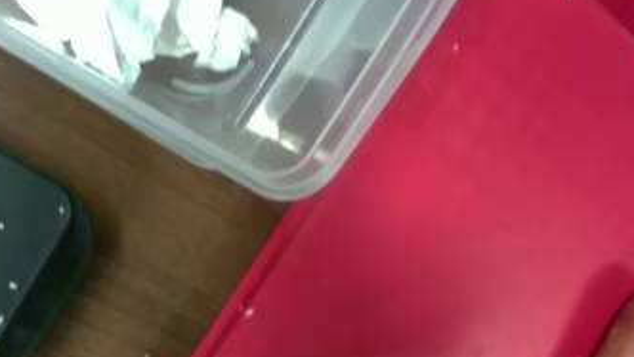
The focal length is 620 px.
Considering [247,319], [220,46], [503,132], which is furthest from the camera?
[503,132]

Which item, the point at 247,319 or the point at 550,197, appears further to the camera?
the point at 550,197

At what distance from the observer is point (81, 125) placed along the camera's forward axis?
10.69 inches

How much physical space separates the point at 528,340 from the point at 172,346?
20.8cm

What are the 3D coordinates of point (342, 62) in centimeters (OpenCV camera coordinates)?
(1.1, -5.5, 30.1)

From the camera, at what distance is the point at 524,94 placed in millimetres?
344

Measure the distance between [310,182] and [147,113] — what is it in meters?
0.055

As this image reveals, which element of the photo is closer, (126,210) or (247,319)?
(126,210)

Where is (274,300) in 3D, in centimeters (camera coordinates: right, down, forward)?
(-2.3, 6.3, 31.6)

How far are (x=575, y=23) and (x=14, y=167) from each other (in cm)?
29.3

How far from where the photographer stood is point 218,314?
30.9 centimetres

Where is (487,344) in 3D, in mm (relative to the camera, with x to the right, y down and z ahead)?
(97, 96, 366)

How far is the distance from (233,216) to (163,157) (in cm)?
4.6

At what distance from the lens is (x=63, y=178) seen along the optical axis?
273 millimetres

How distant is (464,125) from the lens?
33.5cm

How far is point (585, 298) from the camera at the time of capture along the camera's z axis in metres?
0.383

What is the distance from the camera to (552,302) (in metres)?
0.376

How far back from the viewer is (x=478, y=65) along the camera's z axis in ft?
1.086

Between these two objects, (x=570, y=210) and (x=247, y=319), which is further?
(x=570, y=210)

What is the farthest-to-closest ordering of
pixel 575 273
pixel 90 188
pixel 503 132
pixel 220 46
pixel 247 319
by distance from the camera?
pixel 575 273
pixel 503 132
pixel 247 319
pixel 90 188
pixel 220 46

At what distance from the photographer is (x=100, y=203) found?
280 mm

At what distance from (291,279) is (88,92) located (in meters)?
0.170

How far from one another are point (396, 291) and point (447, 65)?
0.397 feet
